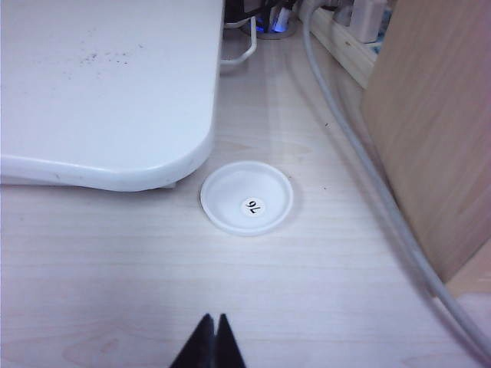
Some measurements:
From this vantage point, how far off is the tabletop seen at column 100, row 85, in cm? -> 25.7 cm.
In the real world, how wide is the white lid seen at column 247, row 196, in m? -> 0.072 m.
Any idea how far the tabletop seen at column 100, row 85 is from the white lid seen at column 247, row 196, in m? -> 0.136 m.
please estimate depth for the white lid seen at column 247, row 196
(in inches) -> 10.6 in.
